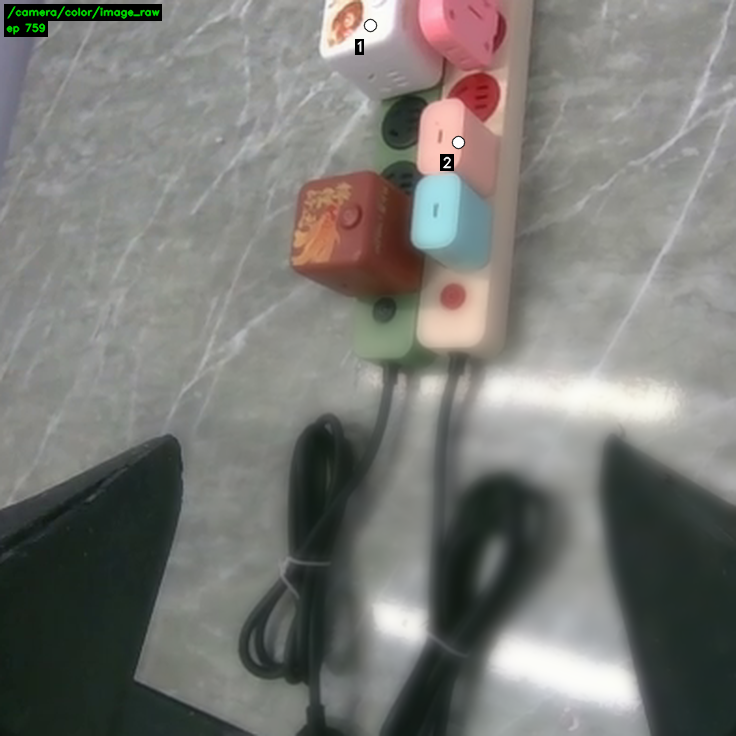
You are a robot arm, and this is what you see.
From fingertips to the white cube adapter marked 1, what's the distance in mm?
350
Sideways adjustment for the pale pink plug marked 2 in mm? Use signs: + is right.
28
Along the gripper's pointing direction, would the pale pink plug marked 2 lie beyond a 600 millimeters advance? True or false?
false
